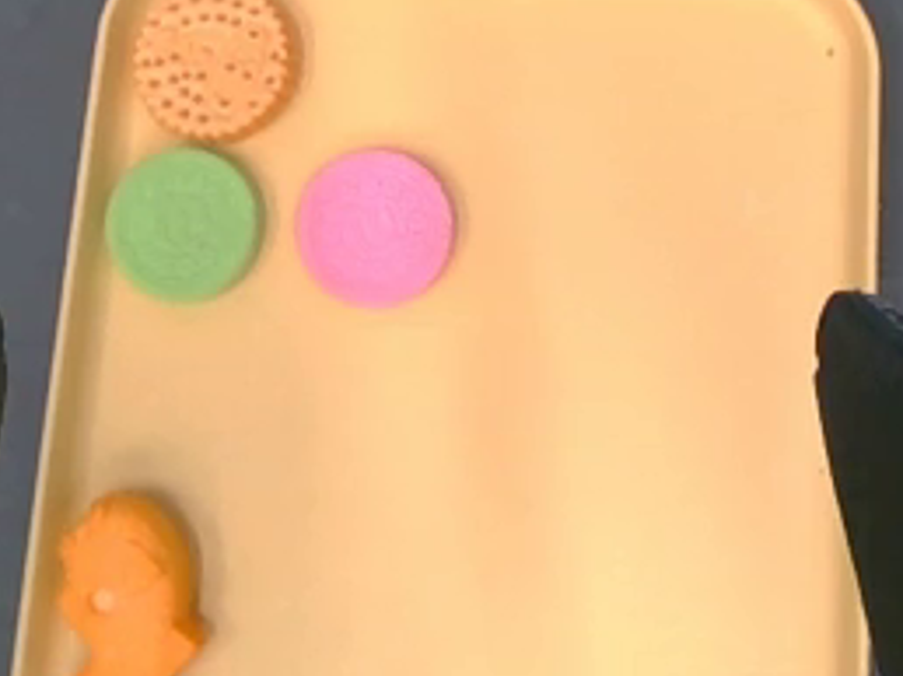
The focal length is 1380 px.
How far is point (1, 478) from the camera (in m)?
0.388
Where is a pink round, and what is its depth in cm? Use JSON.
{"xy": [376, 229], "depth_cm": 38.5}
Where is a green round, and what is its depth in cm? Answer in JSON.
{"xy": [187, 211], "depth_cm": 38.9}
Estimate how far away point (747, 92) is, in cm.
38.5
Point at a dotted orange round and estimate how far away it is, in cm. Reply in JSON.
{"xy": [211, 57], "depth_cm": 39.6}
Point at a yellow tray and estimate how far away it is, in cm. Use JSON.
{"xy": [516, 520], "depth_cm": 36.8}
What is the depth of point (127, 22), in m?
0.405
